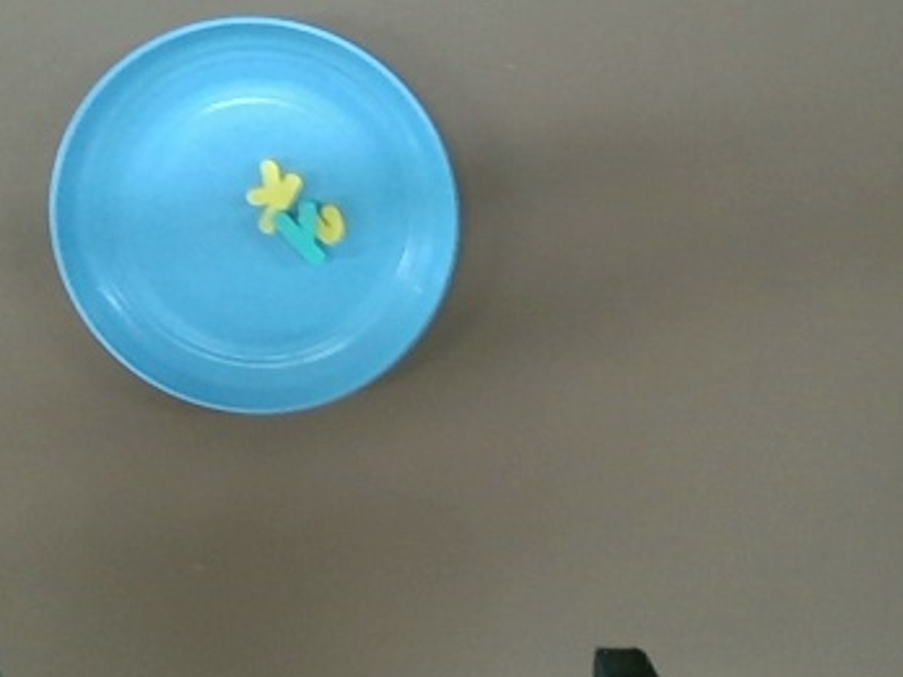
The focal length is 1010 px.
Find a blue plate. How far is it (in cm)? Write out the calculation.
Position in the image: (247, 307)
Endpoints: (110, 73), (397, 359)
Apparent span = √((397 − 110)² + (359 − 73)²) = 405 px
Physical span ≈ 19.9 cm
Distance from the camera = focal length × physical span / apparent span = 1010 × 19.9 / 405 = 49.6 cm
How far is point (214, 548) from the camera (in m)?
0.567
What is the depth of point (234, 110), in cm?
49.6
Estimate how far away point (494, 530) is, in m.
0.572
